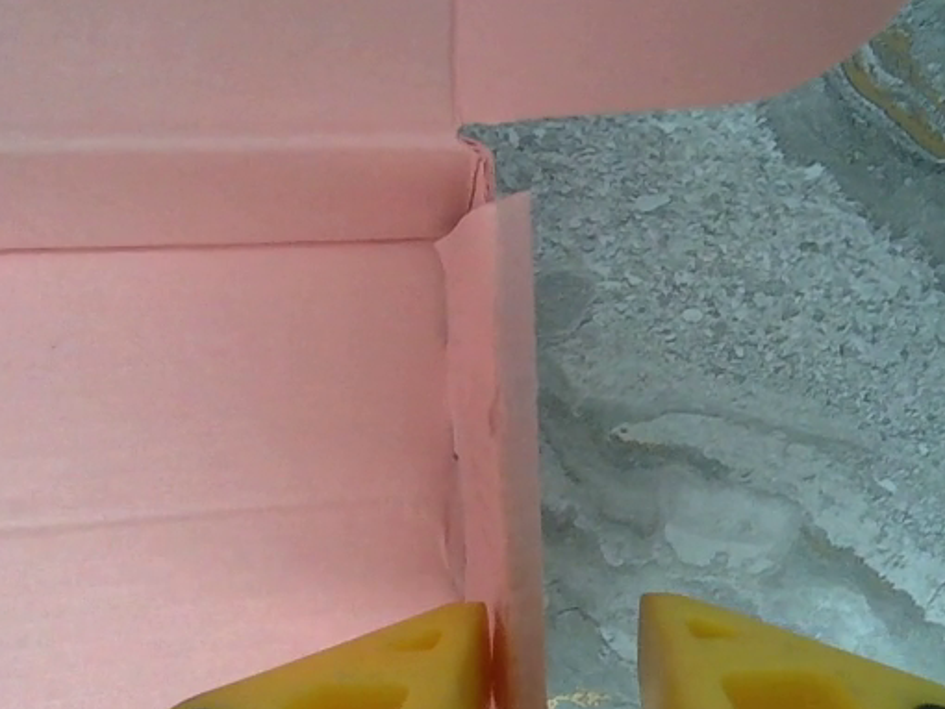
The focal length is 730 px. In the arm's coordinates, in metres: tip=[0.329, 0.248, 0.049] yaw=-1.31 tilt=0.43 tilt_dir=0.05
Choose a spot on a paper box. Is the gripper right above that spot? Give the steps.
Paper box: at (249, 376)
Going straight down, the gripper lands at: (547, 560)
Gap right in the picture ≈ -0.048 m
Gap up in the picture ≈ 0.034 m
Picture right, in the arm's axes = (cos(yaw), sin(yaw)) = (cos(-1.31), sin(-1.31)) = (0.258, -0.966)
Picture up, in the arm's axes = (-sin(yaw), cos(yaw)) = (0.966, 0.258)
Move = gap right * picture right + gap up * picture up = -0.048 * (0.258, -0.966) + 0.034 * (0.966, 0.258) = (0.020, 0.055) m
Goal = tip + move = (0.329, 0.248) + (0.020, 0.055) = (0.349, 0.303) m
Distance to move = sqrt(0.020^2 + 0.055^2) = 0.059 m
Lined up (within 0.02 m)? 0.059 >= 0.02, so no
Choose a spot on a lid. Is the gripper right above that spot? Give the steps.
Lid: at (134, 24)
Going straight down, the gripper lands at: (547, 560)
Gap right in the picture ≈ -0.062 m
Gap up in the picture ≈ 0.088 m
Picture right, in the arm's axes = (cos(yaw), sin(yaw)) = (cos(-1.31), sin(-1.31)) = (0.258, -0.966)
Picture up, in the arm's axes = (-sin(yaw), cos(yaw)) = (0.966, 0.258)
Move = gap right * picture right + gap up * picture up = -0.062 * (0.258, -0.966) + 0.088 * (0.966, 0.258) = (0.069, 0.083) m
Goal = tip + move = (0.329, 0.248) + (0.069, 0.083) = (0.398, 0.331) m
Distance to move = sqrt(0.069^2 + 0.083^2) = 0.108 m
Lined up (within 0.02 m)? 0.108 >= 0.02, so no
